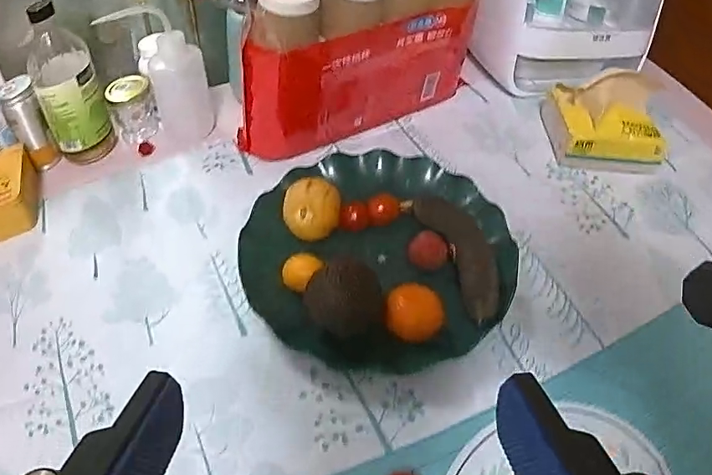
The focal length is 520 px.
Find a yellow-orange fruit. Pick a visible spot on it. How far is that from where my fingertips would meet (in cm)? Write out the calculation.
Where the fingertips would meet: at (332, 382), depth: about 13.1 cm
Yellow-orange fruit: at (309, 206), depth: about 43.5 cm
Forward = object depth - fingertip depth = 43.5 - 13.1 = 30.4 cm
Right of the fingertips: about -1.9 cm
Down from the fingertips: about -7.0 cm
Distance = sqrt(forward^2 + right^2 + down^2) = sqrt(30.4^2 + (-1.9)^2 + (-7.0)^2) = 31.3 cm
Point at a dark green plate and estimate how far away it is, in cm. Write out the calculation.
Location: (471, 200)
Edge pixels: (236, 250), (519, 271)
Size in the image = sqrt((519 - 236)^2 + (271 - 250)^2) = 284 px
True size: about 24.1 cm
Distance from the camera = focal length * true size / size in the image = 520 * 24.1 / 284 = 44.1 cm
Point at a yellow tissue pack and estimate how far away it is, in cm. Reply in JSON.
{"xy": [609, 125], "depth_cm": 50.0}
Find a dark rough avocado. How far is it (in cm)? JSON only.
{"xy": [343, 294], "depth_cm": 36.7}
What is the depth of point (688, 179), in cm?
52.7
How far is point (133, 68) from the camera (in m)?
0.55
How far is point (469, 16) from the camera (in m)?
0.51
